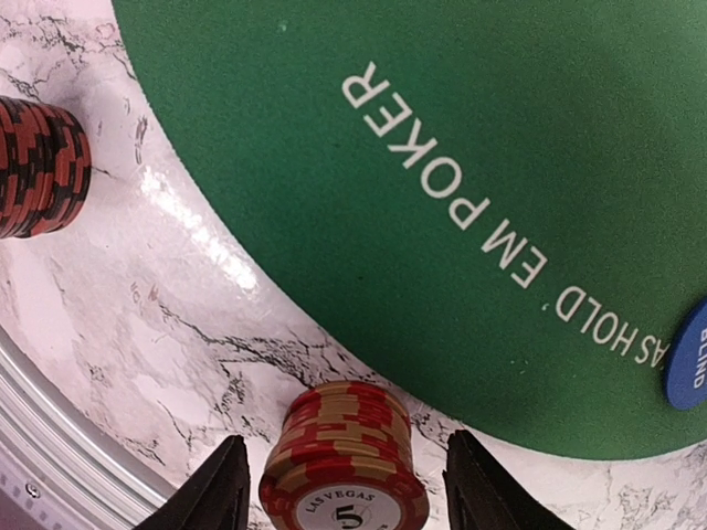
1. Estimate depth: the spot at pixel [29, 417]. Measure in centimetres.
About 12 cm.
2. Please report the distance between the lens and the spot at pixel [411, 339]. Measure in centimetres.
About 10 cm.
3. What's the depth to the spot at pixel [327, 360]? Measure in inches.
About 4 in.
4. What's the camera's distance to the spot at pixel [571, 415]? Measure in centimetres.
About 11 cm.
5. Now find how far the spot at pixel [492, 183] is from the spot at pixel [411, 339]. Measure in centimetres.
About 5 cm.
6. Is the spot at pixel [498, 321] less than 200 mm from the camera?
Yes.
